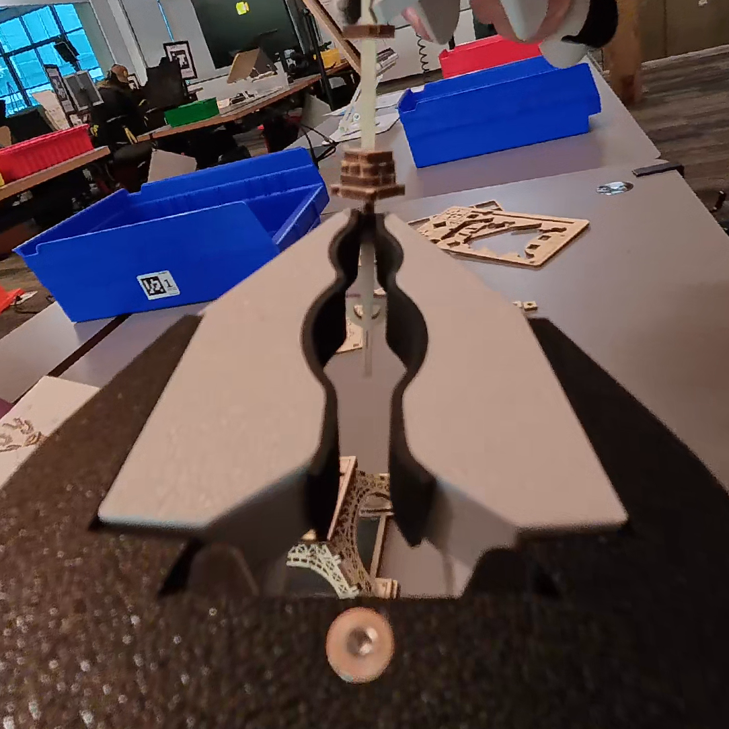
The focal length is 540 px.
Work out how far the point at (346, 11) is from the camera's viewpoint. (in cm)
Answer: 11.6 cm.
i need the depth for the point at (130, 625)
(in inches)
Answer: 2.2 in.
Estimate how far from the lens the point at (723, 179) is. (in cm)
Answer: 217.8 cm.
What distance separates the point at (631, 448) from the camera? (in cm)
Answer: 7.7 cm.
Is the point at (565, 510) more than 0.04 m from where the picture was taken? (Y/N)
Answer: Y.
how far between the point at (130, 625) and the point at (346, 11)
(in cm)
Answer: 12.5 cm.
